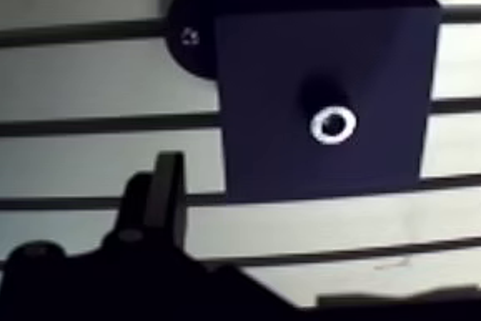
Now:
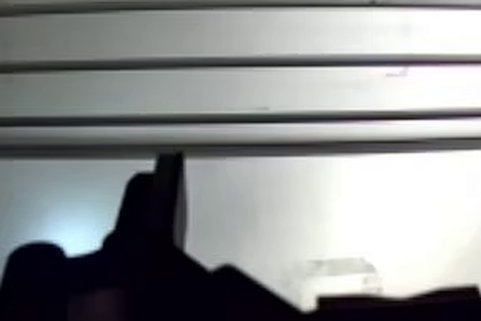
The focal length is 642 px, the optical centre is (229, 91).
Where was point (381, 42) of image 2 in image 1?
[374, 234]
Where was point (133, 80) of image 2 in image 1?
hidden
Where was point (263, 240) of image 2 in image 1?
out of view
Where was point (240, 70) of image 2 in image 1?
hidden
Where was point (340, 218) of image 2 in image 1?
out of view
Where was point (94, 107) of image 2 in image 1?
out of view
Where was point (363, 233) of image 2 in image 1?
out of view
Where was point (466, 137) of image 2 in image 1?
out of view
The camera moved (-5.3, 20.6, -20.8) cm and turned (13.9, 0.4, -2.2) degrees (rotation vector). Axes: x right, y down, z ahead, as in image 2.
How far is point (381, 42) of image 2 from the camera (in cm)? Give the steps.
Match in image 1: (374, 234)
Lens distortion: too large to triangulate
Depth by eye ≈ 52.7 cm
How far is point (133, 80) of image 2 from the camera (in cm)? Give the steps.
Match in image 1: hidden, so can't triangulate
Depth by eye ≈ 53.6 cm
